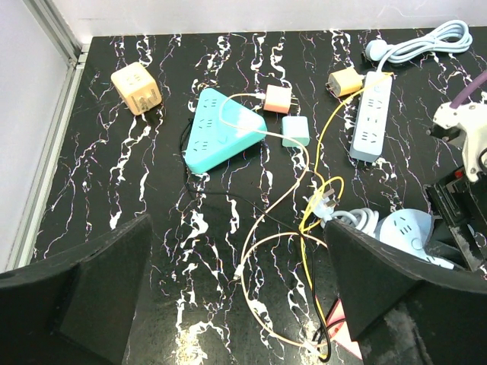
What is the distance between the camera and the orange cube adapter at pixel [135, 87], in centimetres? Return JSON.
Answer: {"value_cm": 47.5}
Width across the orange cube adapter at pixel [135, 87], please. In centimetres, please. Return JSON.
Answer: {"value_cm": 6.3}
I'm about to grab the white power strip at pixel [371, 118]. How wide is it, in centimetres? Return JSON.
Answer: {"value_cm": 4.7}
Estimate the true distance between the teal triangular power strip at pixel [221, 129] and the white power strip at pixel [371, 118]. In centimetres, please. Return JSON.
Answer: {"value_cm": 24.5}
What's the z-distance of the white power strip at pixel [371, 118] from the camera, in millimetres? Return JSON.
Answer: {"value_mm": 479}
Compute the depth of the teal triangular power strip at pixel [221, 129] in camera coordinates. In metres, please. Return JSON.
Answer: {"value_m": 0.456}
